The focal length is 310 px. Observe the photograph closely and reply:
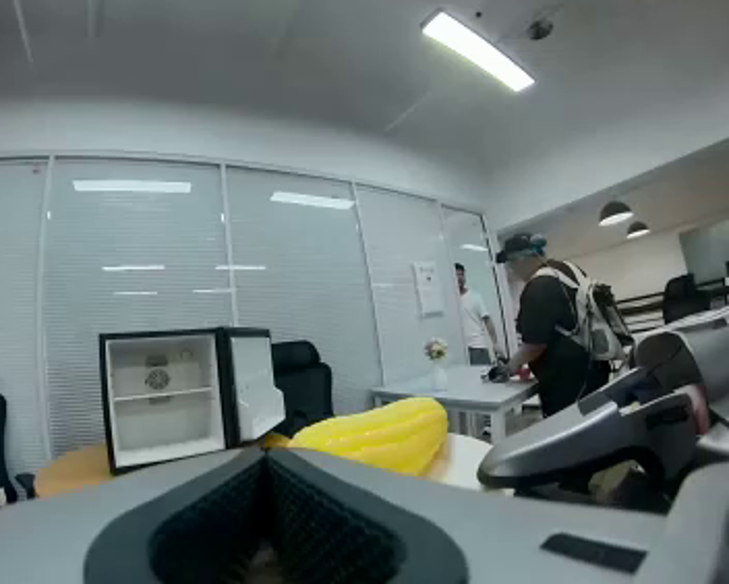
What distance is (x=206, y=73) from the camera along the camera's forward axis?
1907 millimetres

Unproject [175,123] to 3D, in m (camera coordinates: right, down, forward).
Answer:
(-1.190, -1.168, 1.672)

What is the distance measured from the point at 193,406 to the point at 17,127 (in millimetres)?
2000

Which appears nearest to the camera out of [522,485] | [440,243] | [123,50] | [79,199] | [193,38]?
[522,485]

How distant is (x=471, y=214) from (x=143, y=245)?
11.346 ft

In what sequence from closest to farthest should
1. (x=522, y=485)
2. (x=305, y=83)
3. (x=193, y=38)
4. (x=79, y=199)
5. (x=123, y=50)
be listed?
(x=522, y=485)
(x=79, y=199)
(x=123, y=50)
(x=193, y=38)
(x=305, y=83)

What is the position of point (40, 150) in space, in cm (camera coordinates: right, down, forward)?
(-176.9, -87.1, 106.4)

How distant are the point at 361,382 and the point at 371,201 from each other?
1.459 m

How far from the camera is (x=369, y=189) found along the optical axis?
2.652 metres

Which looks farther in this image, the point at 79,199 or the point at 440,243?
the point at 440,243

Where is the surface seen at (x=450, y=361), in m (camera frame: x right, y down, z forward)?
(0.777, 0.608, 2.848)

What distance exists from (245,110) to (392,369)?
2.255 meters

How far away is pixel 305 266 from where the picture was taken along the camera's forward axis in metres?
2.062

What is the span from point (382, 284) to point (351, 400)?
2.989 feet

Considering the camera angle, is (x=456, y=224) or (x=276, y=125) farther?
(x=456, y=224)

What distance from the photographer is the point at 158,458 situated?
76.7 centimetres

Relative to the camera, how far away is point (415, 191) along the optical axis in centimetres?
303.7

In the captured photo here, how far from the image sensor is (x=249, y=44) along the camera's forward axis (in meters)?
2.225

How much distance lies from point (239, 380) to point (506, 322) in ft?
11.182

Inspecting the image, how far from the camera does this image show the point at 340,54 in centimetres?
261.0

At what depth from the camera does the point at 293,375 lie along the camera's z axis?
166.2cm

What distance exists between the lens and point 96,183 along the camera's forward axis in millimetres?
1282

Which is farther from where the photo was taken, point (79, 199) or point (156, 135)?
point (156, 135)
